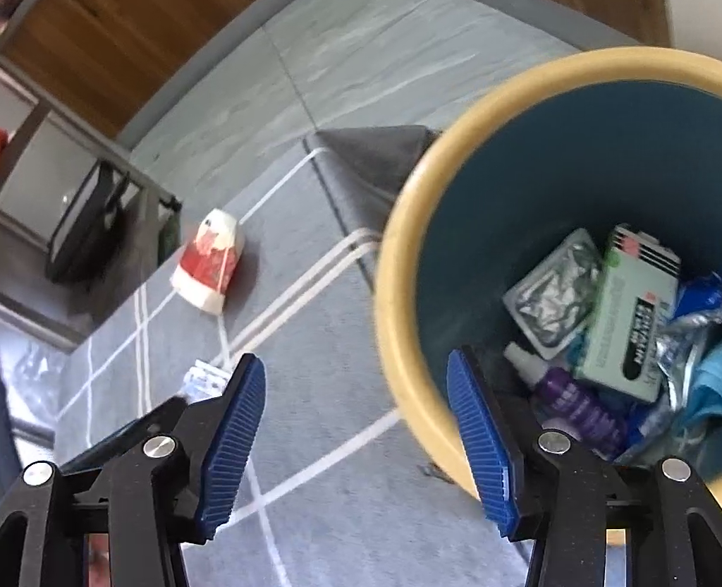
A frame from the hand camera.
From the camera's viewpoint, the closer of the spot at pixel (571, 304) and the spot at pixel (699, 120) is the spot at pixel (699, 120).
Looking through the camera, the spot at pixel (544, 351) is about 12.8 inches away.
By my estimate, the spot at pixel (136, 151) is 59.4 inches from the camera.
Of the spot at pixel (287, 17) and the spot at pixel (132, 118), the one in front from the camera's view is the spot at pixel (287, 17).
